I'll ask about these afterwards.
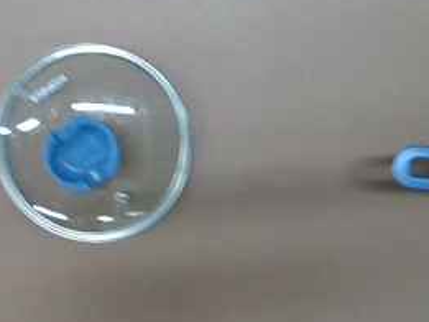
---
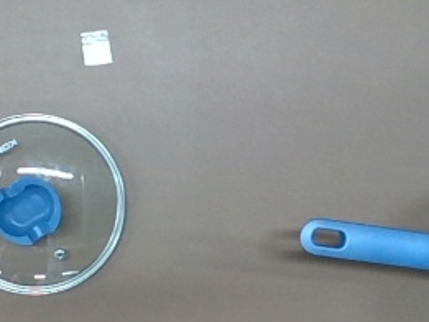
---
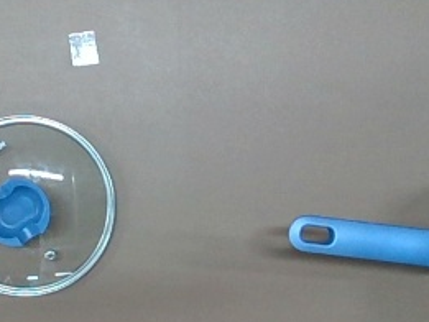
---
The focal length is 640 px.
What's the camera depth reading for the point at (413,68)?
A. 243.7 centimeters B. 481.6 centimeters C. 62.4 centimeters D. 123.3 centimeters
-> C
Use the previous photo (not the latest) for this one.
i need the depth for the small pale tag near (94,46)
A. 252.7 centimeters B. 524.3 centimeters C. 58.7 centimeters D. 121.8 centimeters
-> C
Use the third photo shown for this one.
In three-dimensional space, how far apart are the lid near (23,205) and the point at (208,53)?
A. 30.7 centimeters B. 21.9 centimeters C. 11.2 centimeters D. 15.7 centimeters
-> B
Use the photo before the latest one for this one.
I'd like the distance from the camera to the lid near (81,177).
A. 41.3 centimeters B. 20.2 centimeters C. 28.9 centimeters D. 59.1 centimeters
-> D
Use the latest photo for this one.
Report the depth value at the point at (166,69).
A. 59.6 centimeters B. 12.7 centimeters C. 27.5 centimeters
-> A
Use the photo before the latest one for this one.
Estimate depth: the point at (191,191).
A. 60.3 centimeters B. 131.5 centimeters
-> A
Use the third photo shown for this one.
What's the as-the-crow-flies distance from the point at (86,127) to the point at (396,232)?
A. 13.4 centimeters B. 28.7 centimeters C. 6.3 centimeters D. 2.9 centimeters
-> B
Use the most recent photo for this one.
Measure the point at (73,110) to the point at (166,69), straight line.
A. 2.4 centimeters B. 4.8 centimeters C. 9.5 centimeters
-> C
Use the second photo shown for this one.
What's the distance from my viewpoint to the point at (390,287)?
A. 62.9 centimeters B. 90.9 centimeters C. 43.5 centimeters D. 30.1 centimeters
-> A
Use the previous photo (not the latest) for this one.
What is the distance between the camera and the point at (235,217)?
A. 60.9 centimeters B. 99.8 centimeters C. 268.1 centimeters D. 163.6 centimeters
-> A
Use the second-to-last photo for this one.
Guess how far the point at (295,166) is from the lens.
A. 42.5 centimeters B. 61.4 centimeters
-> B
